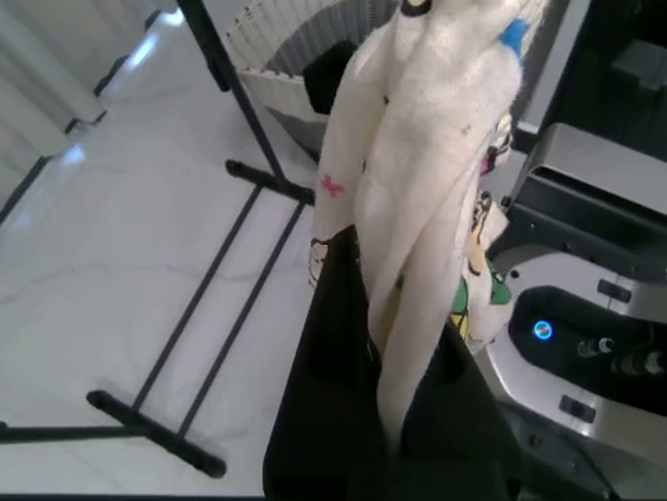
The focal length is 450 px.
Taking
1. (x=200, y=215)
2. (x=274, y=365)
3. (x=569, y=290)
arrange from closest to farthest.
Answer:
1. (x=569, y=290)
2. (x=274, y=365)
3. (x=200, y=215)

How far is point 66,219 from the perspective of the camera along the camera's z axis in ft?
4.549

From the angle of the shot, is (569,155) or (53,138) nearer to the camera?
(569,155)

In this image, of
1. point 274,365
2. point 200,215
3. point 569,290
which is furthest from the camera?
point 200,215

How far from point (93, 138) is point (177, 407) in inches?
37.34

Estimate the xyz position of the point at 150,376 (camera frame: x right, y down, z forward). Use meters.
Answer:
(-0.478, 0.331, 1.164)

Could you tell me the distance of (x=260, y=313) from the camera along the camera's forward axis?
3.912 feet

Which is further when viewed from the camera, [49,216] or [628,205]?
[49,216]

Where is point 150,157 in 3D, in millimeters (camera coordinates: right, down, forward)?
(-587, -296, 1435)

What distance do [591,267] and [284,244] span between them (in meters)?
0.944

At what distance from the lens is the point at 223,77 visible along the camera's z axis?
33.91 inches

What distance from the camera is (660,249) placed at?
1.302 feet

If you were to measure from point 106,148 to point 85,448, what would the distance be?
91.9cm

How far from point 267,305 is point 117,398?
45.8 cm

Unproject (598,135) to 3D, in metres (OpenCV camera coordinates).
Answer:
(0.240, -0.104, 0.410)

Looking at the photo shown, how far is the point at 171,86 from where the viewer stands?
1535 mm

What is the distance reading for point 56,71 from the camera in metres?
1.330

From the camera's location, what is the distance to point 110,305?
1261mm

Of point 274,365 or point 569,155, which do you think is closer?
point 569,155

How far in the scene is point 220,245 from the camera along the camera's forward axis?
1289 millimetres

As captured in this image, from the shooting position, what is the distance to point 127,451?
110.2cm

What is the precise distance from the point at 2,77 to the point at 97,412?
0.957 meters

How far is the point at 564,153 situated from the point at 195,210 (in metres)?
1.128
